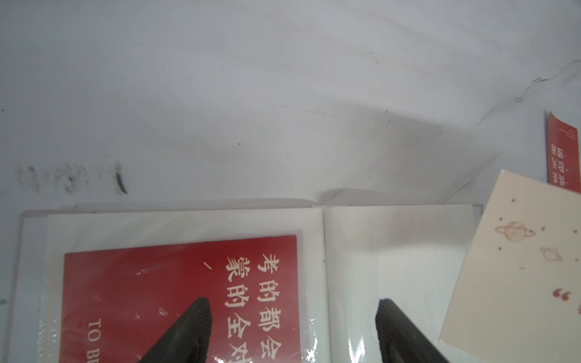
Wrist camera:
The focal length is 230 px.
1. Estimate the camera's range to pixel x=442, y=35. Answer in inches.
11 inches.
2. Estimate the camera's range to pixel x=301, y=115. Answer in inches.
8 inches.
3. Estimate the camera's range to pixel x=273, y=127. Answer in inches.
8 inches.
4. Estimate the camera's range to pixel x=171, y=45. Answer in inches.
7 inches.
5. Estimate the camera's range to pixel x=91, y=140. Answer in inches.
6 inches.
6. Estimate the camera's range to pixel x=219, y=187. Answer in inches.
7 inches.
